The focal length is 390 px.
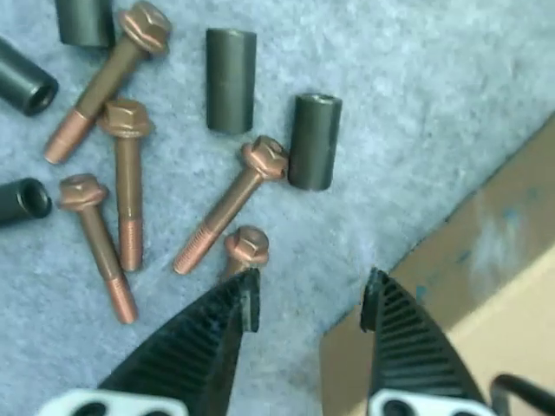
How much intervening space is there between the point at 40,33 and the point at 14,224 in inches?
3.09

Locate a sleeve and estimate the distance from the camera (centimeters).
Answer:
[314, 141], 14.5 centimeters

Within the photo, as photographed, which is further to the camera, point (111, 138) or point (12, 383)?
point (12, 383)

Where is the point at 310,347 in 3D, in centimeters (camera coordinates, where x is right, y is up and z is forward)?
(1.2, -7.2, 20.3)

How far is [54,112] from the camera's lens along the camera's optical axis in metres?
0.158

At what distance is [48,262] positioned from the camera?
0.608 feet

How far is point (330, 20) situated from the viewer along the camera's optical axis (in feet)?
0.470

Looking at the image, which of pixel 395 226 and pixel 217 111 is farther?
pixel 395 226

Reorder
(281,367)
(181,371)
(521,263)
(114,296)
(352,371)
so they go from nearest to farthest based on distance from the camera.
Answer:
(181,371), (521,263), (352,371), (114,296), (281,367)

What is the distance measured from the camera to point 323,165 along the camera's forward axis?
0.490 ft

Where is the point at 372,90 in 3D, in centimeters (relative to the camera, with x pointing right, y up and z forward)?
(3.3, 4.6, 15.2)

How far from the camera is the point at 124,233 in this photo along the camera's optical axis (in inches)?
6.68

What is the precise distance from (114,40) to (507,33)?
0.473ft

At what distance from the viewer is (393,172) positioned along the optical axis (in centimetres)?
16.5

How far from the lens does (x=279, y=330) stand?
199 mm

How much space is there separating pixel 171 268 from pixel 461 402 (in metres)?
0.142

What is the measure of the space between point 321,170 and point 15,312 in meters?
0.171

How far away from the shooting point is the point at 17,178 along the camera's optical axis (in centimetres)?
16.9
